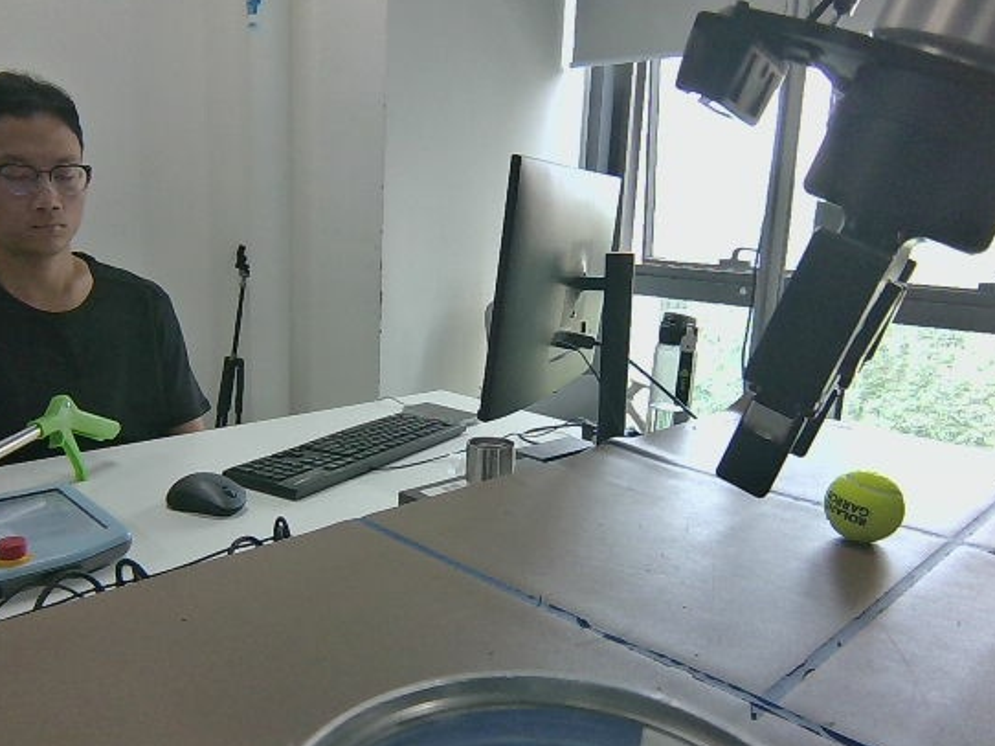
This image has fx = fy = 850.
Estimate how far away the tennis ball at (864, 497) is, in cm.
77.7
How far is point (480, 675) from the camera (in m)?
0.54
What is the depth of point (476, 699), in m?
0.52
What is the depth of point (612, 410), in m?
1.25
